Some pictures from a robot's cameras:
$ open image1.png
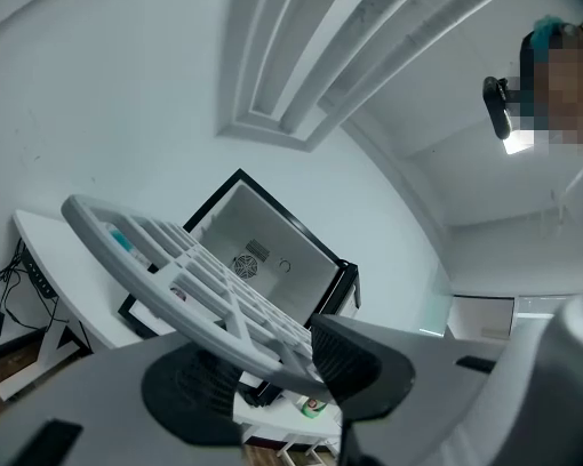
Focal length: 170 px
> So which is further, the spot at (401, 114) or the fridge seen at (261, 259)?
the spot at (401, 114)
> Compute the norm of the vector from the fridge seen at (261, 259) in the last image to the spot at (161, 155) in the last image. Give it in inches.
about 28 inches
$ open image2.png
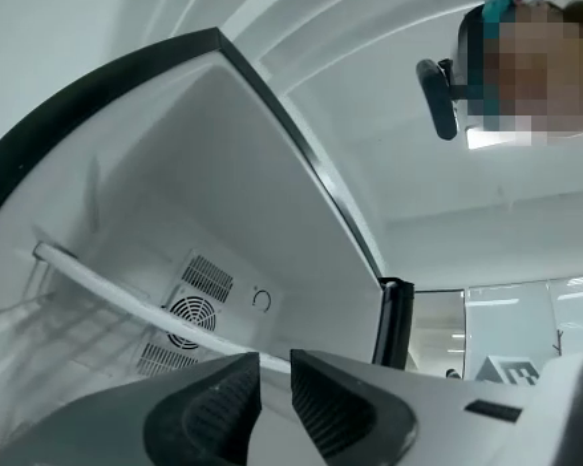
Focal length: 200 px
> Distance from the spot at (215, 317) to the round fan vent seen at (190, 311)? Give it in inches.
about 2 inches
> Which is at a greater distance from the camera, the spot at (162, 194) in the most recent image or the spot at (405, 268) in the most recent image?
the spot at (405, 268) in the most recent image
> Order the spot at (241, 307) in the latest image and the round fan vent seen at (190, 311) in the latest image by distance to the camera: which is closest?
the round fan vent seen at (190, 311) in the latest image
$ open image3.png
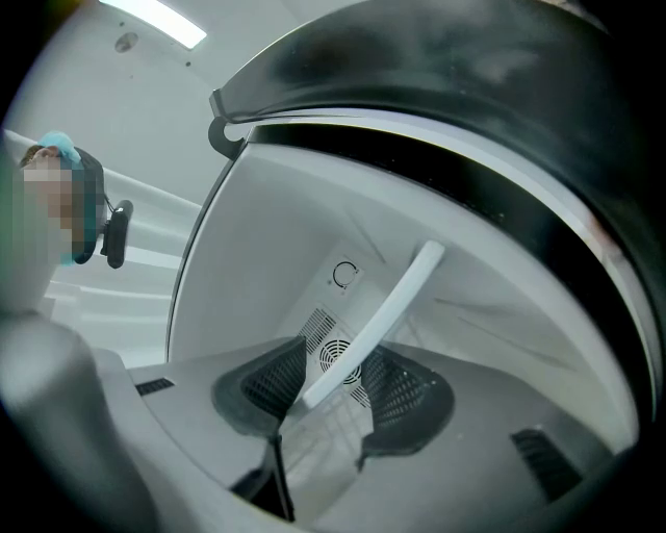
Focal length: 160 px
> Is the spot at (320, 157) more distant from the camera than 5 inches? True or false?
false
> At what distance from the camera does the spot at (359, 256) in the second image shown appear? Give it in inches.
about 10 inches
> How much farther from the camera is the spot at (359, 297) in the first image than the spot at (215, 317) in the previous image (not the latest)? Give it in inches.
15 inches
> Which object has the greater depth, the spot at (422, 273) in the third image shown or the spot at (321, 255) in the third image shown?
the spot at (321, 255) in the third image shown
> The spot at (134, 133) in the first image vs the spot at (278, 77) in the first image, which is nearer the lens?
the spot at (134, 133) in the first image
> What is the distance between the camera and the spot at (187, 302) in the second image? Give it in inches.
about 10 inches
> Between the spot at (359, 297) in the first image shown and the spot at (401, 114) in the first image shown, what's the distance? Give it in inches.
about 75 inches
